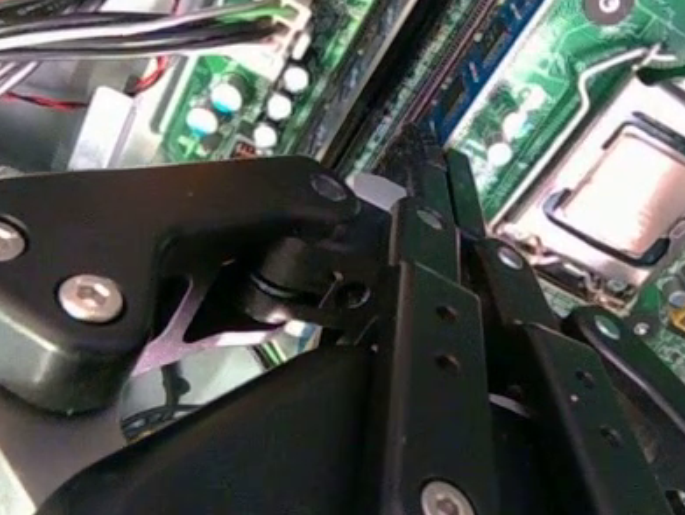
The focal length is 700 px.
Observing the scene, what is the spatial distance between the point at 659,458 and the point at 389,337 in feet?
0.166

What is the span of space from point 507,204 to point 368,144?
0.042m

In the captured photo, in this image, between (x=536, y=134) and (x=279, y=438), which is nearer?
(x=279, y=438)

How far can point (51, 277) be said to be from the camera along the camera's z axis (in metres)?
0.077

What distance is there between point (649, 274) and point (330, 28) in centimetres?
11.5

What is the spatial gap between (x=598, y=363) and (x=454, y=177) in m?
0.062

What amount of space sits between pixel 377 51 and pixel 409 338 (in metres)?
0.081

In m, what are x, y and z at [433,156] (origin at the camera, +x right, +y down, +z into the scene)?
(0.021, -0.023, 0.159)

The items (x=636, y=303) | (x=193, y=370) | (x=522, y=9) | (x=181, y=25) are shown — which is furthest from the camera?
(x=193, y=370)

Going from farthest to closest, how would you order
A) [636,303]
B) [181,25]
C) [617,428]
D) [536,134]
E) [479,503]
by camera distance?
[636,303]
[536,134]
[181,25]
[617,428]
[479,503]

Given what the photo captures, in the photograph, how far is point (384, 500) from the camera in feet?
0.216

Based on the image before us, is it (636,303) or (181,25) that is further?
(636,303)

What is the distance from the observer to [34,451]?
7.1cm

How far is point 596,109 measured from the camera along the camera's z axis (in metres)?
0.173

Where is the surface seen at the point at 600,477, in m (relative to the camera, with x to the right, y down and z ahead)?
(0.029, 0.025, 0.079)

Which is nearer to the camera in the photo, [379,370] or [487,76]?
[379,370]

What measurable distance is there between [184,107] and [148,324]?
118 mm

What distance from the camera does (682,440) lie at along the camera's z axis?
104 mm

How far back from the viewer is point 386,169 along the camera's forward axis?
181 millimetres

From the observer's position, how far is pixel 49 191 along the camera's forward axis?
88mm

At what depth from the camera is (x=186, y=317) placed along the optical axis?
4.23 inches

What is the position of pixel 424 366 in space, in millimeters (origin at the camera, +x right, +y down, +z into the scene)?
(10, 13, 84)

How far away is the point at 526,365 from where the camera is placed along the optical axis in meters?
0.101
